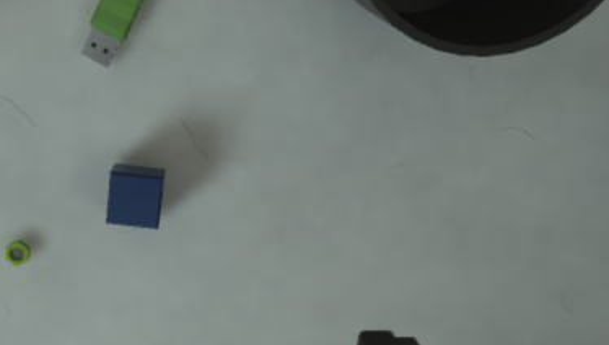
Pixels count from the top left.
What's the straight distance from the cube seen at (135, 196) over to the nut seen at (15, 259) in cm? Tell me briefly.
6.8 centimeters

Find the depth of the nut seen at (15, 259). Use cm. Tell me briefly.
Looks like 27.5 centimeters.

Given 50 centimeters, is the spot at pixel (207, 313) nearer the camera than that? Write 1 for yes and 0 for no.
1

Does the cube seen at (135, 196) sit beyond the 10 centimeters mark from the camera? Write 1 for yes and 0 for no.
1

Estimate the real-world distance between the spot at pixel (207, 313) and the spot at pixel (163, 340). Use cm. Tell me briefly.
I get 2.5 centimeters.

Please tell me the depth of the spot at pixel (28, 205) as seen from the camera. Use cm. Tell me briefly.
Around 27.5 centimeters.

